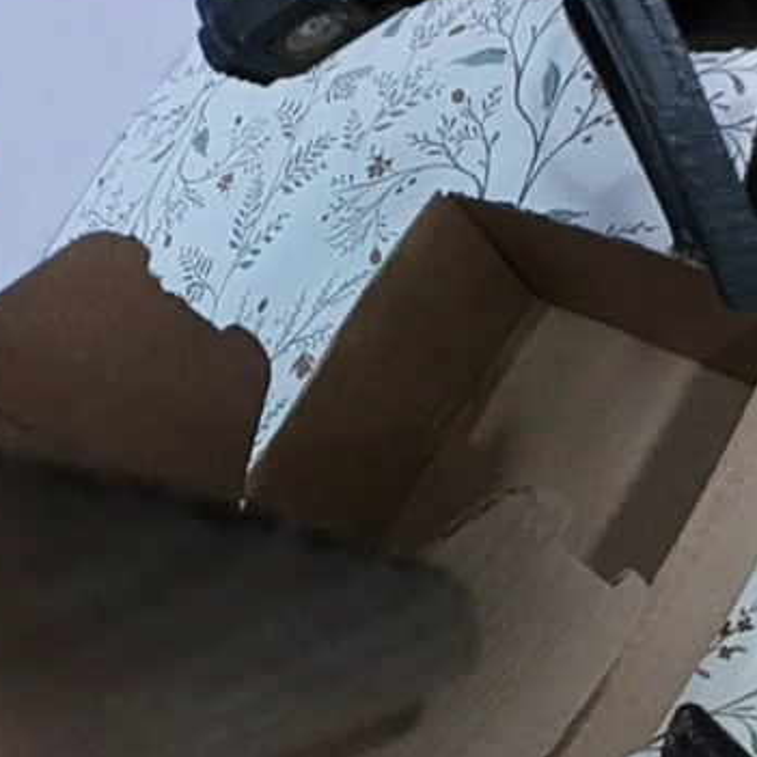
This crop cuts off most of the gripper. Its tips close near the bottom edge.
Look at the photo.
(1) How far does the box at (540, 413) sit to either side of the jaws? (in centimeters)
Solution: Right 2.8 centimeters
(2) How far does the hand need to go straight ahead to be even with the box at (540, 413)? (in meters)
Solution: Approx. 0.137 meters
